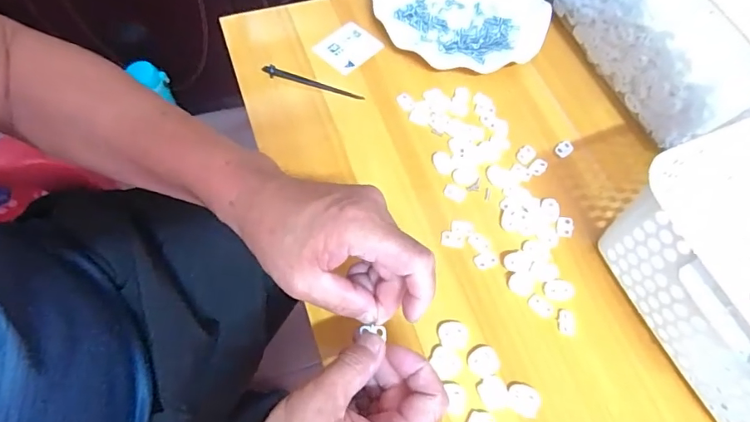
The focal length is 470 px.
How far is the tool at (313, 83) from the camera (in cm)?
46.2
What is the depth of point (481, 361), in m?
0.352
